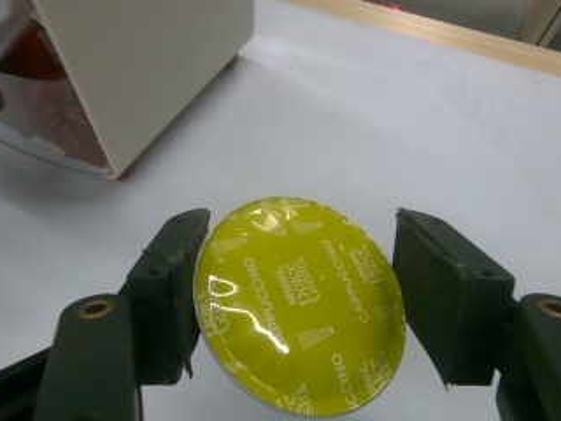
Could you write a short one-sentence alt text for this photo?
A round, shiny item with a printed yellow-green top sits between two dark gripper fingers above a white surface.
If you measured from the camera, would the yellow coffee capsule at (300, 307) or the spot at pixel (453, 197) be closer?
The yellow coffee capsule at (300, 307).
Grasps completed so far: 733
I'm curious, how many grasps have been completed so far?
733 grasps
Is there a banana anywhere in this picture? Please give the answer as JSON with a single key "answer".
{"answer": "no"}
How far from the camera would you say the spot at pixel (426, 85) is? A rough figure will do.
11 in.
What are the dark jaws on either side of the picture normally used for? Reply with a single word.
Gripping
Quick one: depth of the spot at pixel (269, 293)? A rough figure will do.
3 in.
How far does the spot at pixel (453, 197) sit from the yellow coffee capsule at (300, 307)? A rough figure will do.
7 in.
